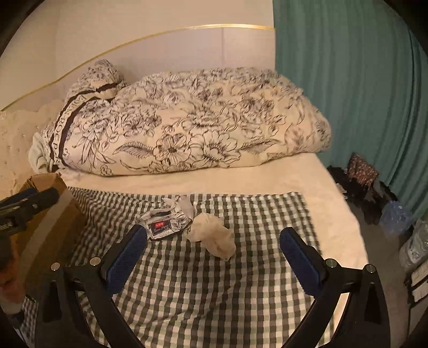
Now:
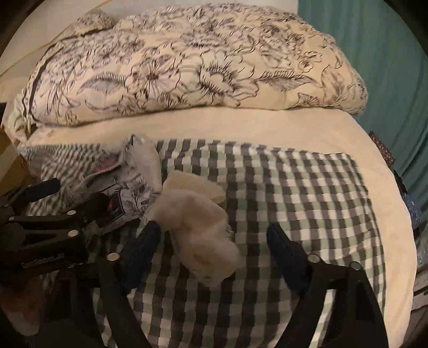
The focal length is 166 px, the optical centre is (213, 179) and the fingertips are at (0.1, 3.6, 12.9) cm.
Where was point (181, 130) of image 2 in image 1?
[194, 187]
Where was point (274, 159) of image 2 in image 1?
[248, 202]
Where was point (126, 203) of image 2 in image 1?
[173, 224]
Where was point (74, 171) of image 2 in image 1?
[122, 212]
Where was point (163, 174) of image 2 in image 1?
[193, 213]
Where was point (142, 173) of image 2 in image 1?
[185, 213]
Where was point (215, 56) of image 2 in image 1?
[212, 135]
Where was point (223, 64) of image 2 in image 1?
[217, 141]
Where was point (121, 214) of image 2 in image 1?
[168, 228]
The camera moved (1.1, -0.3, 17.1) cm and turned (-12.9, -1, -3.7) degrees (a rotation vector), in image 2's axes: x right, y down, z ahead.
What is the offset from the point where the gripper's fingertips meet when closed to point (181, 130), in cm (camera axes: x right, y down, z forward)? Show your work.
Same point in image 1: (194, 187)
Lens distortion: too large to triangulate
Estimated depth: about 24.3 cm
Right of the camera: about -4.9 cm
Down from the camera: about -7.5 cm
From the fingertips = (right, down, depth) - fingertips = (-4.9, -7.5, 24.3) - (0.1, 3.6, 12.9) = (-5.0, -11.1, 11.4) cm
Between the fingers? no
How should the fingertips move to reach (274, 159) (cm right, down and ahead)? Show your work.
Same point in image 1: (248, 202)
Lens distortion: small
With the camera's turn undone = (248, 202) rotated by (12.9, 1, 3.7) degrees = (250, 167)
Parallax in x = 250 - 274 = -24 px
Pixels from centre = 250 - 213 = 37 px
Depth = (focal length * move right - pixels from centre * move ahead) / parallax = (166 * 1.1 - 37 * 17.1) / (-24) = (182.6 - 632.7) / (-24) = -450.1 / (-24) = 18.8 cm
Right of the camera: about 7.3 cm
Down from the camera: about -2.5 cm
From the fingertips = (right, down, depth) - fingertips = (7.3, -2.5, 18.8) - (0.1, 3.6, 12.9) = (7.2, -6.1, 5.9) cm
Between the fingers? no
